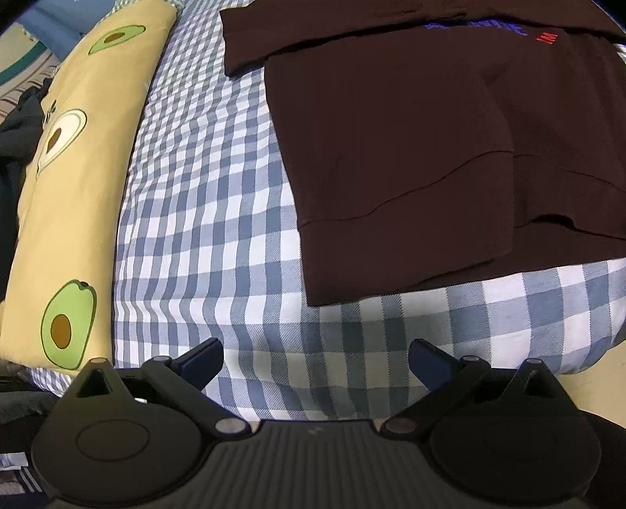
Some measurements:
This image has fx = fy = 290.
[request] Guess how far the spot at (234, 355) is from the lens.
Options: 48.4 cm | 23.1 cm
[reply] 23.1 cm
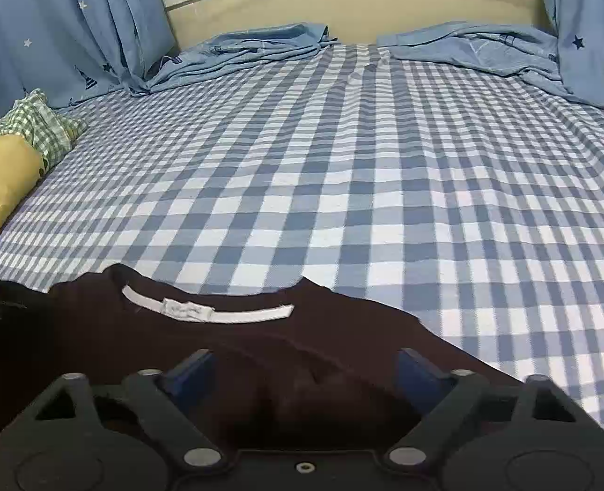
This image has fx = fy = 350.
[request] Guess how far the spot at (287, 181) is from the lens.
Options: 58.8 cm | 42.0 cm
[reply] 42.0 cm
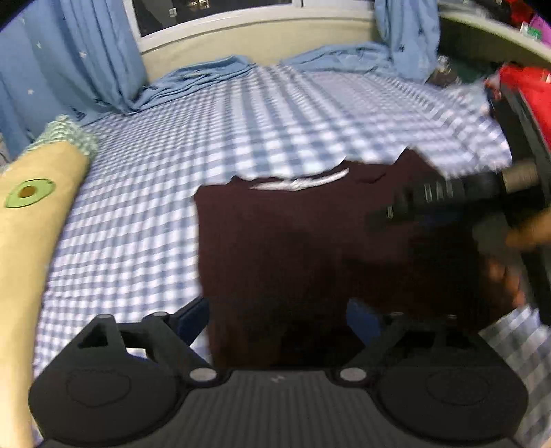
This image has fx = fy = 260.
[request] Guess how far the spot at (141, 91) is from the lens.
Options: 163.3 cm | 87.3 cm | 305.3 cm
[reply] 87.3 cm
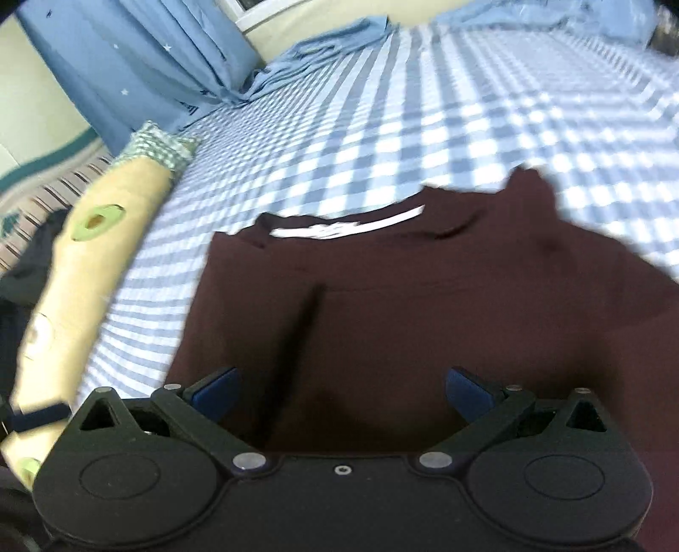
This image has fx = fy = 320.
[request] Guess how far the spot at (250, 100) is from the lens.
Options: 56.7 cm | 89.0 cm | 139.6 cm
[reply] 89.0 cm
